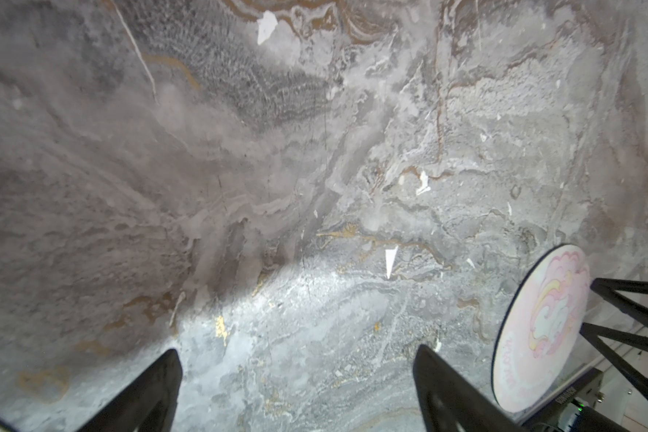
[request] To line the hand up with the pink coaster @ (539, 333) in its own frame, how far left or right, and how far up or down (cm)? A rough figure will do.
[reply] right by 25, down by 13
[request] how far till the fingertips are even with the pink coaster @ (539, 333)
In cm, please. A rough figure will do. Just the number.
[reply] 11
